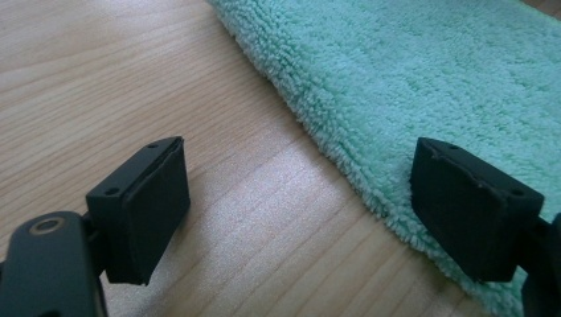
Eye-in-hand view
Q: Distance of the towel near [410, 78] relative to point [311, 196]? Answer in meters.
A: Straight line: 0.060 meters.
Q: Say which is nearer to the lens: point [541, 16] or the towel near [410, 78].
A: Closer: the towel near [410, 78]
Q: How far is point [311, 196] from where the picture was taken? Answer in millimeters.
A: It's 104 millimeters away.
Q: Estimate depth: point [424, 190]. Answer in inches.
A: About 3.3 inches.
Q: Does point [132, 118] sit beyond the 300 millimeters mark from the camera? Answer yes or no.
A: no
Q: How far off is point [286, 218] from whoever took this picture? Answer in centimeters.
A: About 10.0 centimeters.
